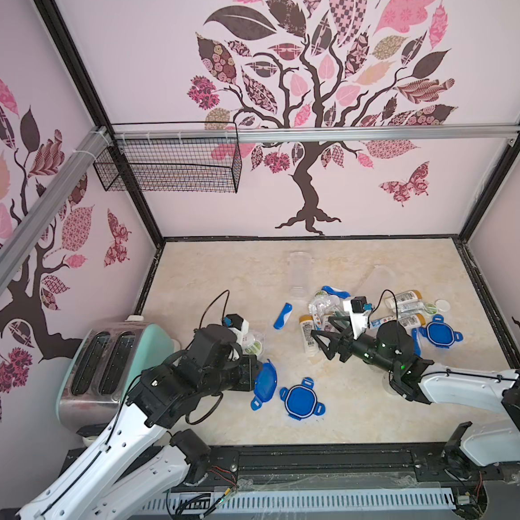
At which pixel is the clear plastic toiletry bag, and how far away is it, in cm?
(322, 304), 102.0 cm
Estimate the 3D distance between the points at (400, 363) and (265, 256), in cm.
67.6
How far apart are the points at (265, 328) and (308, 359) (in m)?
0.164
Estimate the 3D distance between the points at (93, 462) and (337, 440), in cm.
55.0
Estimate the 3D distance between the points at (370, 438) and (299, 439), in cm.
17.4
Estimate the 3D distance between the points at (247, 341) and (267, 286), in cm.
31.8
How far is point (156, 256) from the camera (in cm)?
125.5
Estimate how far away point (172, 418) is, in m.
0.483
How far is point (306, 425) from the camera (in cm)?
81.9
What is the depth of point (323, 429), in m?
0.813
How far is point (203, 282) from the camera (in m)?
1.112
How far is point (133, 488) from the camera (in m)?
0.544
